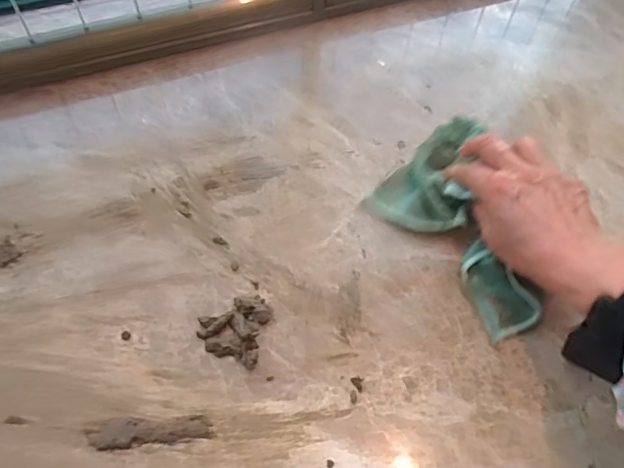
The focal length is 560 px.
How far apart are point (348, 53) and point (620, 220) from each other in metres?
0.304

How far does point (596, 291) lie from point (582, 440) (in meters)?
0.114

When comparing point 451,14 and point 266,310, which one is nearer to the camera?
point 266,310

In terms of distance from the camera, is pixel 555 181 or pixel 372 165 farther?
pixel 372 165

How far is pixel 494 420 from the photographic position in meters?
0.396

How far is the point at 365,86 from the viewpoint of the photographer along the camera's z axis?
1.814 feet

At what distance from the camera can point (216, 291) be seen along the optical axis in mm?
440

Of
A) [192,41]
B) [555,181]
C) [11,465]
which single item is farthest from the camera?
[192,41]

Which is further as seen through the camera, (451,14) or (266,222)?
(451,14)

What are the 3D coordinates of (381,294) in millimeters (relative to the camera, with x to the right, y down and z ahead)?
(55, 48, 441)

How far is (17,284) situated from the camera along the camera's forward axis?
0.438 m

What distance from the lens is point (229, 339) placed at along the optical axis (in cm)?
41.6

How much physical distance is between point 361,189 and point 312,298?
0.113 metres

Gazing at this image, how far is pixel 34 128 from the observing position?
509mm

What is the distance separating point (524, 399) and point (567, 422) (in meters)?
0.032

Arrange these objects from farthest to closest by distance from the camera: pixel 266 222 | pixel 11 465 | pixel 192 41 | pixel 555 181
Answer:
pixel 192 41
pixel 266 222
pixel 555 181
pixel 11 465

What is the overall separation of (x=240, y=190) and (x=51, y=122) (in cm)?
19.2

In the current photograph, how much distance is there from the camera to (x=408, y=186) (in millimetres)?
482

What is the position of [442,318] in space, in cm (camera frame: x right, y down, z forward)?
(10.1, 6.6, 43.4)

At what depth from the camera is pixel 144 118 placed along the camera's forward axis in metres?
0.521

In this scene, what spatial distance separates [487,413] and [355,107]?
0.298m

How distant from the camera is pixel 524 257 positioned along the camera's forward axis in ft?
1.306

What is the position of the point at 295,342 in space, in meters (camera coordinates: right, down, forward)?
(-0.012, 0.081, 0.420)
